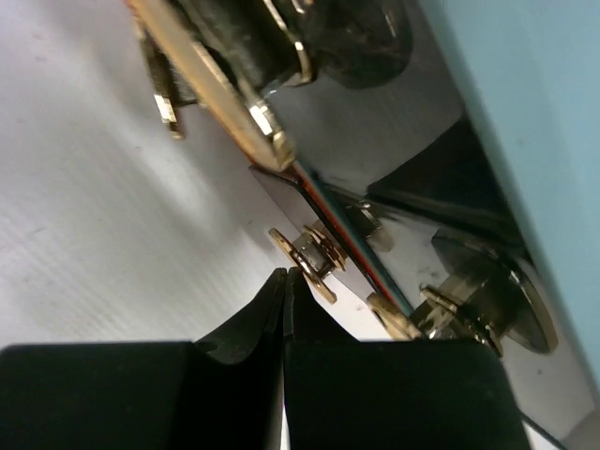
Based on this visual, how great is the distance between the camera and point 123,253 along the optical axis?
164 millimetres

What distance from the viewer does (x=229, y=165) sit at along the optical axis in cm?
17.3

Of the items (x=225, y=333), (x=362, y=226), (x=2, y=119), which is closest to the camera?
(x=225, y=333)

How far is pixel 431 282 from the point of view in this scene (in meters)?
0.096

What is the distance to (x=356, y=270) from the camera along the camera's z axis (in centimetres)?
13.6

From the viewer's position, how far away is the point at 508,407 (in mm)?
30

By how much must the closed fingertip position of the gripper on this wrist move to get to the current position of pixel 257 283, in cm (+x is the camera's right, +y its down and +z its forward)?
(-1.8, 1.0, 4.4)

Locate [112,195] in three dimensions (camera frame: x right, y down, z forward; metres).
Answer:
(-0.081, -0.014, 0.157)

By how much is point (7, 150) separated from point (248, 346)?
0.434 ft

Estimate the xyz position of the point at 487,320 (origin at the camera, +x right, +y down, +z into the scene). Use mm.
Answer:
(40, 20, 80)

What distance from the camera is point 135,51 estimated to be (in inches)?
5.80

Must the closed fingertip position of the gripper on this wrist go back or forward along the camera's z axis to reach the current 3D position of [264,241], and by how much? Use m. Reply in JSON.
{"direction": "forward", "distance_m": 0.039}

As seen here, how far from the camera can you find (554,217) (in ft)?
0.141

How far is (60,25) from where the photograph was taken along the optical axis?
13.7 centimetres

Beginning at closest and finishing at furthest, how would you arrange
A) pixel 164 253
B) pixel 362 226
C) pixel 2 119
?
pixel 362 226, pixel 2 119, pixel 164 253

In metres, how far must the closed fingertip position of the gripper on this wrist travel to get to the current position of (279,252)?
0.045

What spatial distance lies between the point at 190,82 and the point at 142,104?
10.7 centimetres

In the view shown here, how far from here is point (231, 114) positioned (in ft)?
0.197

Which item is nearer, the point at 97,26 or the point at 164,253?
the point at 97,26

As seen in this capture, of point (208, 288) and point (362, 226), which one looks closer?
point (362, 226)

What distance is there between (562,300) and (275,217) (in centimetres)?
14.8

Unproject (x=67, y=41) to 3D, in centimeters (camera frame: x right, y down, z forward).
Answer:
(-8.9, -7.0, 13.9)

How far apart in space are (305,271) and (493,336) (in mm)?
79

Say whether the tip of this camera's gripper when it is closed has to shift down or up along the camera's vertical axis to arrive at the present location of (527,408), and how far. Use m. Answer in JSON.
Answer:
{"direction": "down", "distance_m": 0.030}

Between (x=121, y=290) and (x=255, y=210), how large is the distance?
0.072 meters
